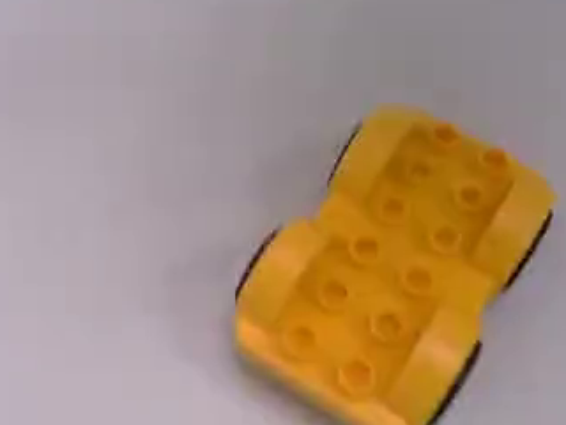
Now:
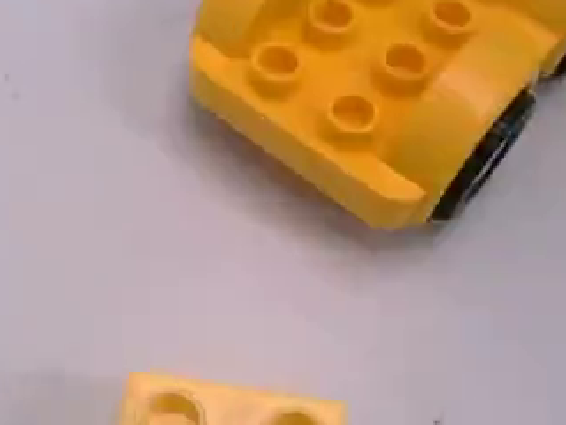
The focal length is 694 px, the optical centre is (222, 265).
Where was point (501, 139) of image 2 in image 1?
[464, 376]
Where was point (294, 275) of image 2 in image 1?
out of view
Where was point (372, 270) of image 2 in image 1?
out of view
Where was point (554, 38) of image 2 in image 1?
[494, 281]
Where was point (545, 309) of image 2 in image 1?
out of view
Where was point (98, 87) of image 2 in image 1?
[162, 337]
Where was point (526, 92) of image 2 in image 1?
[478, 343]
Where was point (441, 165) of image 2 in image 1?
[424, 409]
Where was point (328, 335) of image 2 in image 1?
out of view
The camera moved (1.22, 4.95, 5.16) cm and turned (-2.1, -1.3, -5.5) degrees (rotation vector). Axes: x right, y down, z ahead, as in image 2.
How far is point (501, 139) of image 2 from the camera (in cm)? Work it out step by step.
Same point in image 1: (464, 376)
Lens distortion: small
Corrected for the turn = (464, 376) rotated by (2.1, 1.3, 5.5) degrees = (470, 374)
Shift in y = 374 − 139 = 235 px
Pixels from centre = 374 − 265 = 109 px
Depth = (focal length × move down − pixels from centre × move ahead) ÷ shift = (694 × 4.95 − 109 × 5.16) ÷ 235 = (3435.3 − 562.44) ÷ 235 = 2872.86 ÷ 235 = 12.2 cm
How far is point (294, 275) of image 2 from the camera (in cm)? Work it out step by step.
Same point in image 1: out of view, so can't triangulate
Estimated depth ≈ 12.9 cm
